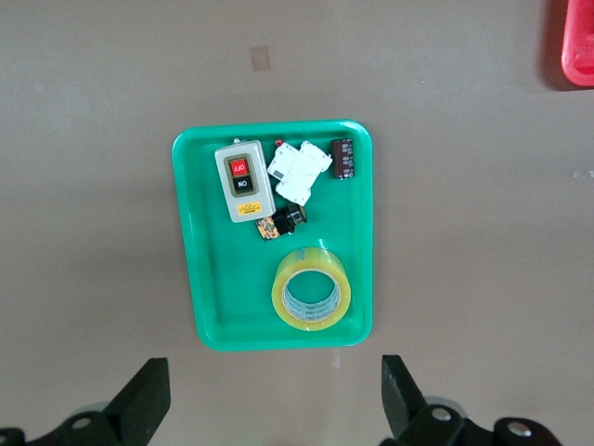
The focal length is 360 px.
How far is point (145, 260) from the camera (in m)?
0.543
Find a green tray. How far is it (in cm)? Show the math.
Position in the image: (236, 316)
Endpoints: (270, 122), (280, 347)
Apparent size = √((280 − 270)² + (347 − 122)²) = 225 px
Actual size ≈ 33.1 cm
Depth = focal length × actual size / apparent size = 360 × 33.1 / 225 = 53.0 cm
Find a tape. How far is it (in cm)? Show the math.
Position in the image: (320, 315)
Endpoints: (311, 247), (311, 330)
Apparent size = 330 − 247 = 83 px
Actual size ≈ 11.9 cm
Depth = focal length × actual size / apparent size = 360 × 11.9 / 83 = 51.6 cm
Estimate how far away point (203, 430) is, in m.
0.633
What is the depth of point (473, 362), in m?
0.592
